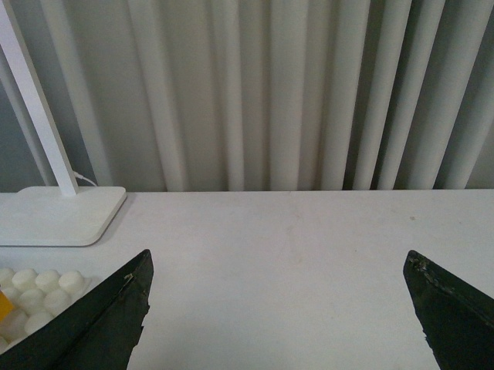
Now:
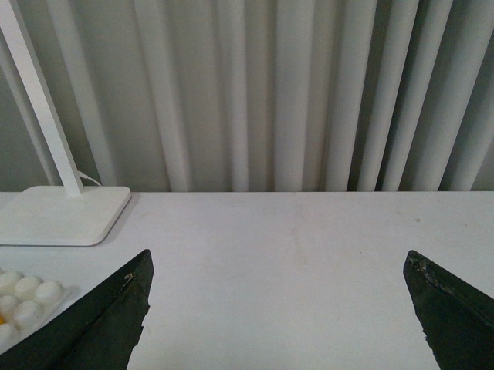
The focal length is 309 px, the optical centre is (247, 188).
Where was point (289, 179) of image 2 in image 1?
[284, 178]
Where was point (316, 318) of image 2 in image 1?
[312, 316]
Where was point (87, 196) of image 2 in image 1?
[82, 196]
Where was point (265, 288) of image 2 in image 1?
[260, 287]
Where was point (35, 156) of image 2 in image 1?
[30, 157]
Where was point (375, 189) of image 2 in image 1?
[370, 187]
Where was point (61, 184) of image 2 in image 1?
[56, 185]
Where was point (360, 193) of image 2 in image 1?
[355, 191]
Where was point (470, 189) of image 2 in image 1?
[464, 187]
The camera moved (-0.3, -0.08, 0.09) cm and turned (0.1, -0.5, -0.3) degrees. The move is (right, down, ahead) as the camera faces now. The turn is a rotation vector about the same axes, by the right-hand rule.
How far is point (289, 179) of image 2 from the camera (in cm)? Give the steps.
In image 1: (284, 178)
Lens distortion: small
Without the rotation = (284, 178) rotated by (-0.1, 0.5, 0.3) degrees = (287, 179)
Parallax in x = 287 - 289 = -2 px, too small to triangulate
Estimated depth ≈ 64.8 cm
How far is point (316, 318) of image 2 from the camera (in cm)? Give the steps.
In image 1: (312, 316)
Lens distortion: small
Without the rotation = (312, 316) rotated by (-0.1, 0.5, 0.3) degrees = (314, 317)
Parallax in x = 314 - 316 = -2 px, too small to triangulate
Estimated depth ≈ 37.7 cm
